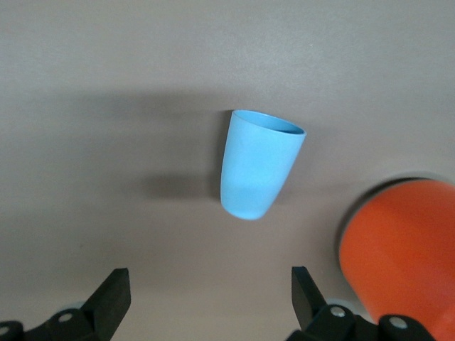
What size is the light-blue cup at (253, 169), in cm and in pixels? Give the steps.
True size ≈ 11.8 cm
Opposite edges: (239, 217), (271, 116)
Size in the image = √((271 − 239)² + (217 − 116)²) = 106 px
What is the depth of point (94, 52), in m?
0.292
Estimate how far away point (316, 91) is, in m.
0.305
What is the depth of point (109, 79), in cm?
30.1
